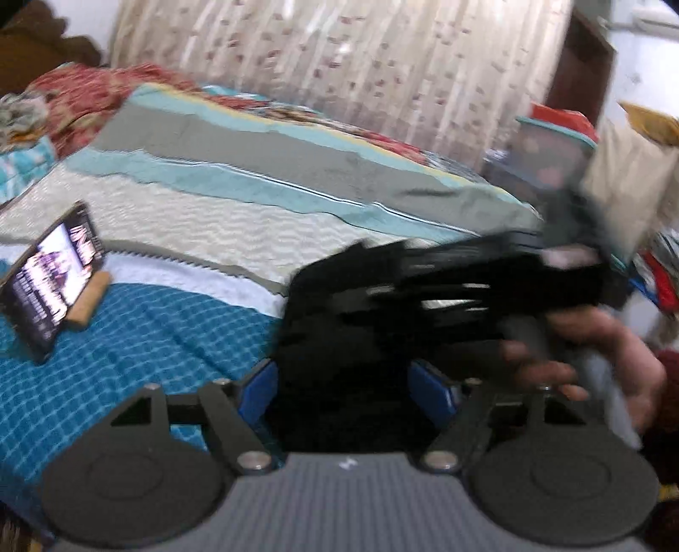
pixel column 422, row 153-pixel column 314, row 223 closer to camera ... pixel column 314, row 223
pixel column 358, row 235 range from camera (cm) ... 58.4
farther from lens, pixel column 455, row 95 or pixel column 172, row 330 ... pixel column 455, row 95
